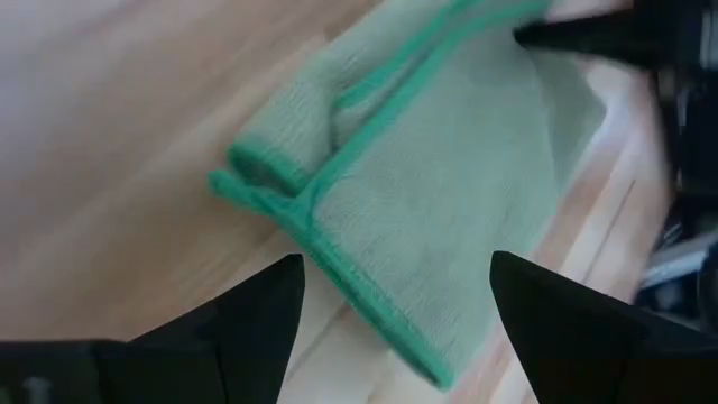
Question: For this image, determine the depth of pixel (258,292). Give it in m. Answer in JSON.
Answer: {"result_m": 0.077}

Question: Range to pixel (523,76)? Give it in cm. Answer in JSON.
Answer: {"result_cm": 21.0}

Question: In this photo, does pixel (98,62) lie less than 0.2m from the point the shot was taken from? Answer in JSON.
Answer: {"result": true}

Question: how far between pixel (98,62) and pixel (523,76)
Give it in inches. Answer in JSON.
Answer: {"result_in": 8.0}

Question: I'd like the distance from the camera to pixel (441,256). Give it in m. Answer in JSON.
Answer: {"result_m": 0.178}

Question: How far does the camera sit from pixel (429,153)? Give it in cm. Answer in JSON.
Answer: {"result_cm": 16.9}

